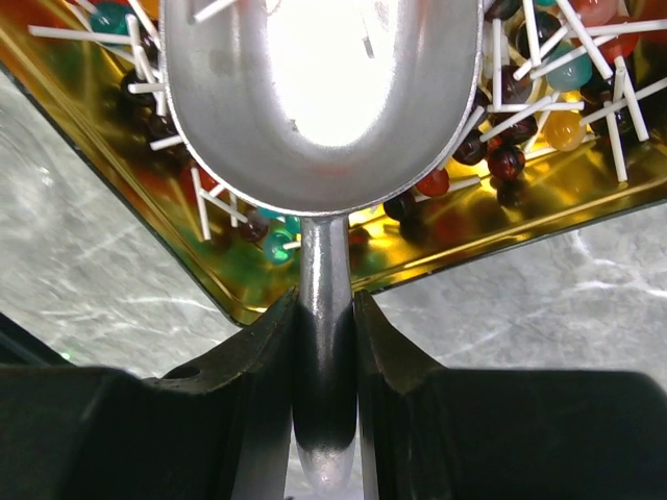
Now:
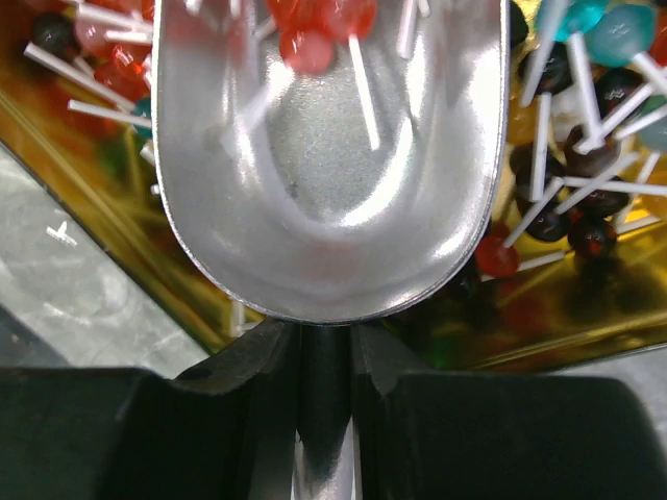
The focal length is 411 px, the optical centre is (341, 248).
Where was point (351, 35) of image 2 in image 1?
out of view
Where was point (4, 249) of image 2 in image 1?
out of view
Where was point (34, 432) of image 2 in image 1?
on the gripper
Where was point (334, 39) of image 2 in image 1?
out of view
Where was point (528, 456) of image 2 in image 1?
on the gripper
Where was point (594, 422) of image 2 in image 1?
on the gripper
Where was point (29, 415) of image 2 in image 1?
on the gripper
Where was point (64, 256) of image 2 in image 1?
out of view
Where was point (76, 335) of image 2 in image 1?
out of view
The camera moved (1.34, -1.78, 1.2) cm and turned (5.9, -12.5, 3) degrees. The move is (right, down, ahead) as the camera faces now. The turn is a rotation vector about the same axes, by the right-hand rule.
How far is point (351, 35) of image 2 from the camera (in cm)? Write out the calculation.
Match in image 1: out of view, so can't triangulate
Depth ≈ 10.6 cm
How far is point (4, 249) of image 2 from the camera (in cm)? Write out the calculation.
Match in image 1: out of view, so can't triangulate
Depth ≈ 21.2 cm
